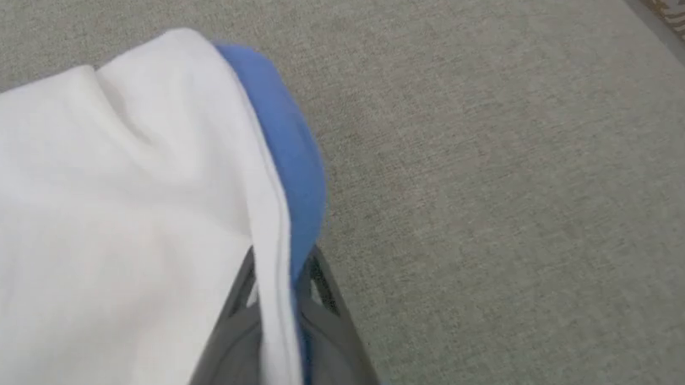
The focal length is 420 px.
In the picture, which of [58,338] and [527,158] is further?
[527,158]

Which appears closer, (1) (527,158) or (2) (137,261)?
(2) (137,261)

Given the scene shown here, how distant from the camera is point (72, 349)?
4.40 inches

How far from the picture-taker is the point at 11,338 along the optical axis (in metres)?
0.109

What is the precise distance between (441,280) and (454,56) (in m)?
0.094

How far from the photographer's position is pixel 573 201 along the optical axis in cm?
15.7

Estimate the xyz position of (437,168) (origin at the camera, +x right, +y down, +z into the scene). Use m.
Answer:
(0.034, -0.009, 0.157)

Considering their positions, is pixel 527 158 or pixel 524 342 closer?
pixel 524 342

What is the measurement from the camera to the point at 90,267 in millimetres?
119

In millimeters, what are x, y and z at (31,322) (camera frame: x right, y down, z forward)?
(-93, 39, 111)

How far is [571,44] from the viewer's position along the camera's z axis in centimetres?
18.9

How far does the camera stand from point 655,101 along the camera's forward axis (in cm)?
17.9

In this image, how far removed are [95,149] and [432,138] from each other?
0.391ft

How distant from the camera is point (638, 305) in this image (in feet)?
0.473

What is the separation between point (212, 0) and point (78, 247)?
0.418 feet

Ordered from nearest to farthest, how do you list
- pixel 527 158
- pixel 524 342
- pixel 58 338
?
pixel 58 338, pixel 524 342, pixel 527 158

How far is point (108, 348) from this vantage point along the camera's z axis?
11.3 centimetres

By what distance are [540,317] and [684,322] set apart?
0.047m

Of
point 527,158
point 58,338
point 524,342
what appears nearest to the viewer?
point 58,338

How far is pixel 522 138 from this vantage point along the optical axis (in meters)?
0.166

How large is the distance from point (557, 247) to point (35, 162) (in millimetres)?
178

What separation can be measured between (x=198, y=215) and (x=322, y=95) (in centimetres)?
7.3

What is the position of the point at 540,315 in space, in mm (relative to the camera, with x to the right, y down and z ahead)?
(62, 39, 140)
